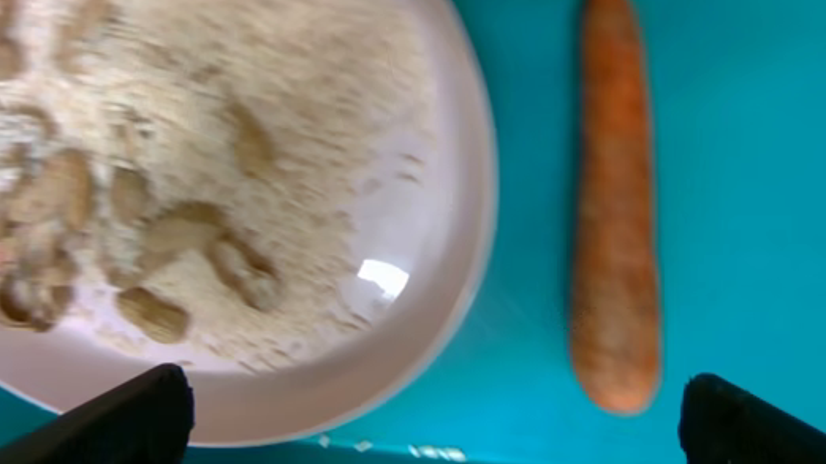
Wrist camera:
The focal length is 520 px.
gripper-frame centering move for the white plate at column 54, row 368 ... 13.3 cm left, 5.4 cm down
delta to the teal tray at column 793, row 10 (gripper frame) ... 9.7 cm right, 6.1 cm up, 7.8 cm forward
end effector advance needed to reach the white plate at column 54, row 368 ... 6.4 cm
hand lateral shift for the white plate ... 13.3 cm left
